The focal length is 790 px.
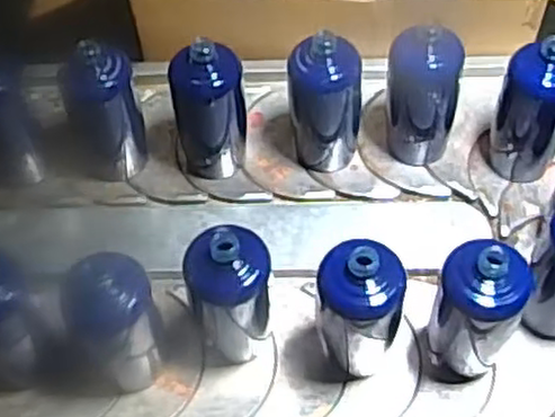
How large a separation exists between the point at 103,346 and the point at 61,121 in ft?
1.064

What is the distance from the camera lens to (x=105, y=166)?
0.957 meters

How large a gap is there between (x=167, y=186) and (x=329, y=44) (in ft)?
0.900

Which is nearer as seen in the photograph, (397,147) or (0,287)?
(0,287)

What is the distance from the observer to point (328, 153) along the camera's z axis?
3.125 ft

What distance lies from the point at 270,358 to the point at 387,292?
0.575ft

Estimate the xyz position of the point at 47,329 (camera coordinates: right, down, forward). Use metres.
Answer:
(-0.223, 0.117, 0.767)

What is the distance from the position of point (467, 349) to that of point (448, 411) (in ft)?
0.231

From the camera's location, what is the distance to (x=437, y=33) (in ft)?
2.791

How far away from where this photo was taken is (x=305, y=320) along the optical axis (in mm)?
852

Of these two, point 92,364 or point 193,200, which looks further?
point 193,200

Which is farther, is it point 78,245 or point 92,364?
point 78,245

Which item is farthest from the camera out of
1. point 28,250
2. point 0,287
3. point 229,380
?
point 28,250

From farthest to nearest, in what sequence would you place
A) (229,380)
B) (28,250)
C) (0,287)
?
1. (28,250)
2. (229,380)
3. (0,287)

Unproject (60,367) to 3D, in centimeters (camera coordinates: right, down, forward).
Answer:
(-21.6, 15.8, 78.4)

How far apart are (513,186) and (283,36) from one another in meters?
0.356

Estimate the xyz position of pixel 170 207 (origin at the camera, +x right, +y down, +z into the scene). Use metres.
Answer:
(-0.130, -0.001, 0.957)

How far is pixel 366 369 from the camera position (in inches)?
32.60

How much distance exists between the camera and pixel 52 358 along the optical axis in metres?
0.786

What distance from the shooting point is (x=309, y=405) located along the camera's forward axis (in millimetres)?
802

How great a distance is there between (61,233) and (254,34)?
361 millimetres

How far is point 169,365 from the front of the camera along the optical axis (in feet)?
2.748

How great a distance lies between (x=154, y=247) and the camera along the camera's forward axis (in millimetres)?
901
